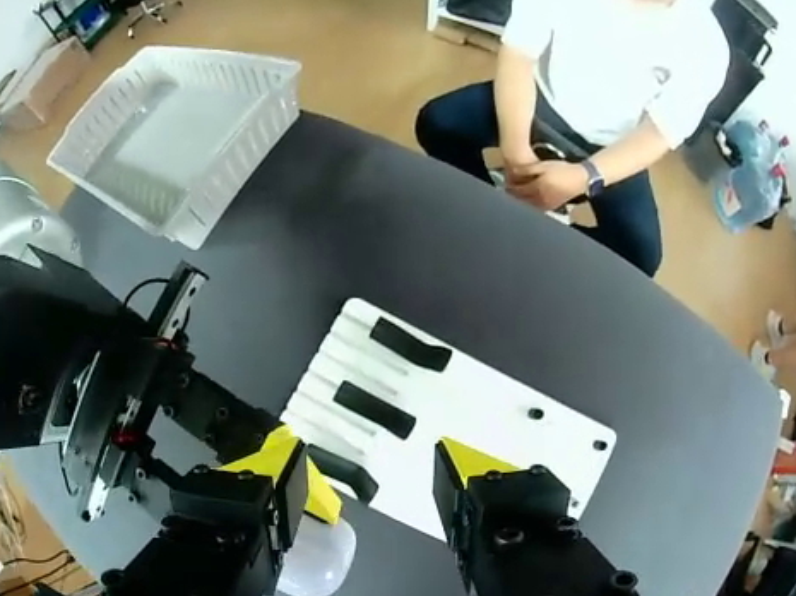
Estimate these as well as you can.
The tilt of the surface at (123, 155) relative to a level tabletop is 2 deg.
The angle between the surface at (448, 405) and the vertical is 90 deg.
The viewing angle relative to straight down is 17 deg.
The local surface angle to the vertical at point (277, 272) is 90 deg.
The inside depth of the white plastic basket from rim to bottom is 8 cm.
